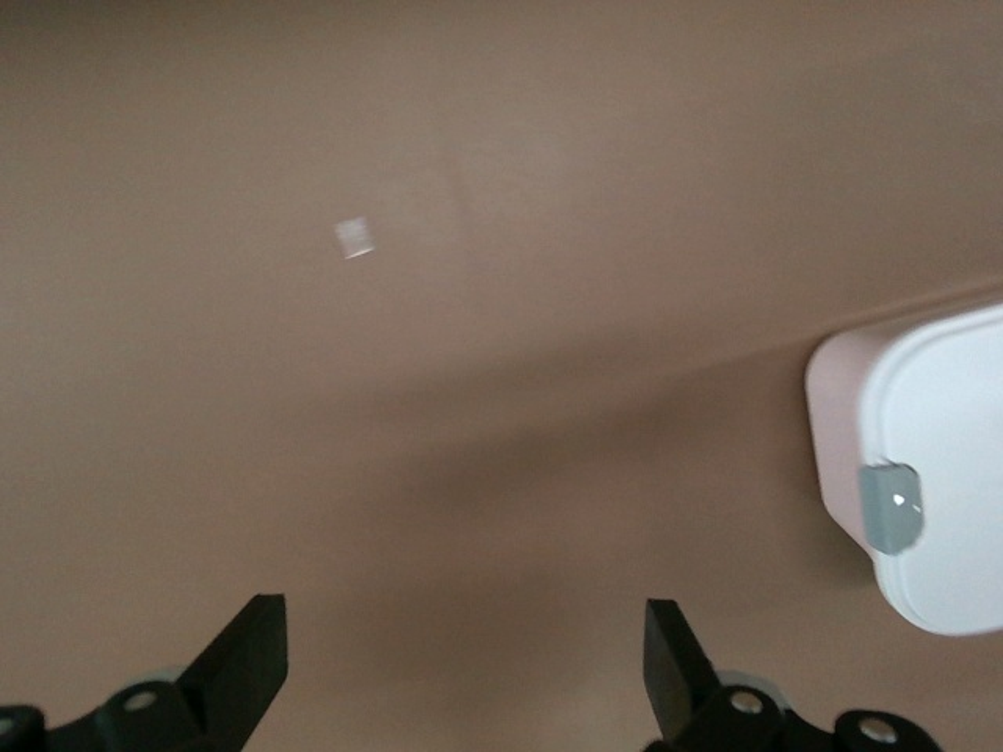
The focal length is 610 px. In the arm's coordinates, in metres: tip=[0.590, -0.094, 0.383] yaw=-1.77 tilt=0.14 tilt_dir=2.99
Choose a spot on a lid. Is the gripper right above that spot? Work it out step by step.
Lid: pixel (931, 400)
Where the gripper would land: (491, 356)
Offset right in the picture ≈ 0.294 m
Offset up in the picture ≈ -0.009 m
Picture right, in the arm's axes = (cos(yaw), sin(yaw)) = (cos(-1.77), sin(-1.77)) = (-0.198, -0.980)
Picture up, in the arm's axes = (-sin(yaw), cos(yaw)) = (0.980, -0.198)
Move = offset right × picture right + offset up × picture up = 0.294 × (-0.198, -0.980) + (-0.009) × (0.980, -0.198) = (-0.067, -0.286) m
New position = tip + move = (0.590, -0.094) + (-0.067, -0.286) = (0.523, -0.380) m
Length of the move = √((-0.067)² + (-0.286)²) = 0.294 m
Lined up (within 0.02 m)? 0.294 ≥ 0.02, so no
